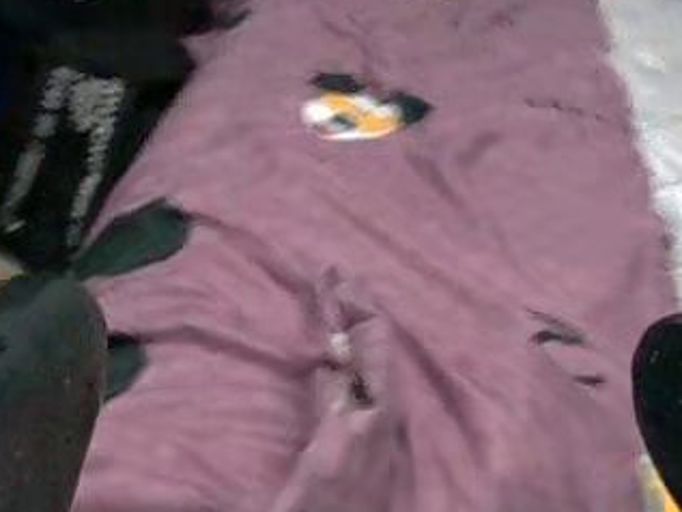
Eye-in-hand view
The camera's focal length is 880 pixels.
Q: Which one is closer up, the spot at pixel 459,242 or the spot at pixel 18,168?
[1] the spot at pixel 18,168
[2] the spot at pixel 459,242
A: 2
Q: How far does the camera sit from the blanket at 386,259?
[1] 27.6 cm
[2] 56.9 cm
A: 2
Q: How far is it from the spot at pixel 532,319 over to the blanket at 386,259?
[1] 10.6 cm
[2] 20.8 cm
A: 1
Q: Say which is more distant from the camera: the spot at pixel 72,480 or the spot at pixel 201,285.
[1] the spot at pixel 201,285
[2] the spot at pixel 72,480
A: 1
Q: What's the as-the-crow-flies distance from the spot at pixel 455,274 to the spot at pixel 201,285?
[1] 16.2 cm
[2] 4.7 cm
[3] 8.7 cm
A: 1
Q: Depth reading at the spot at pixel 455,274?
[1] 78.6 cm
[2] 110.2 cm
[3] 56.0 cm
A: 3
